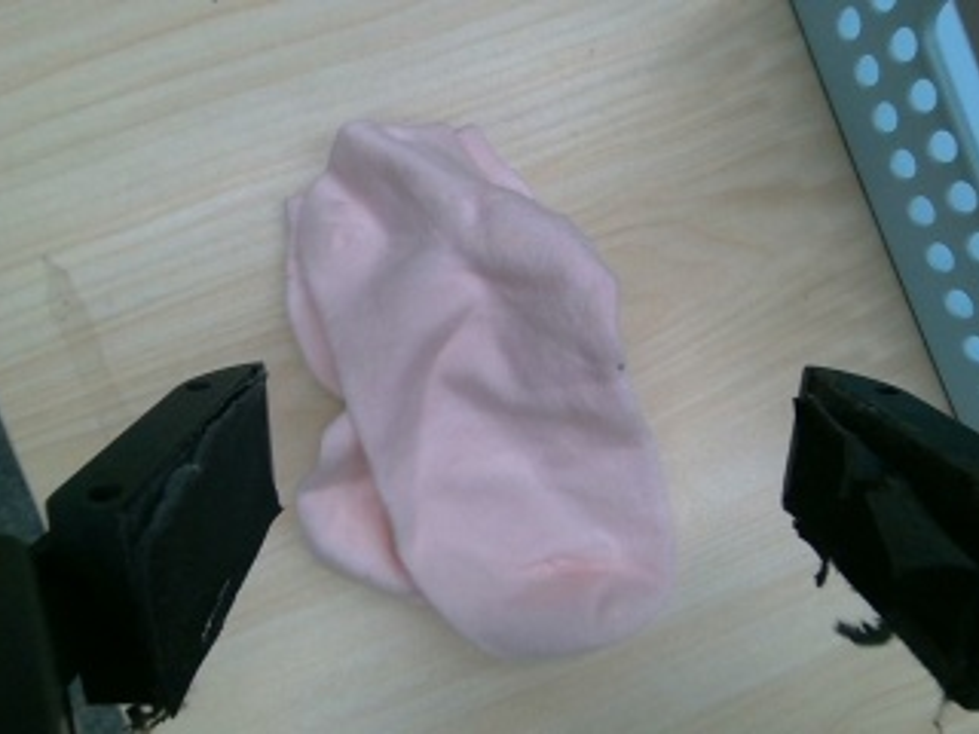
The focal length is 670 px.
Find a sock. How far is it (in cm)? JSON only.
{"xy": [484, 426], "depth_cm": 19.0}
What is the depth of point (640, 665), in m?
0.213
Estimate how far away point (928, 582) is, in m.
0.070
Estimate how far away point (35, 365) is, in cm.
20.1
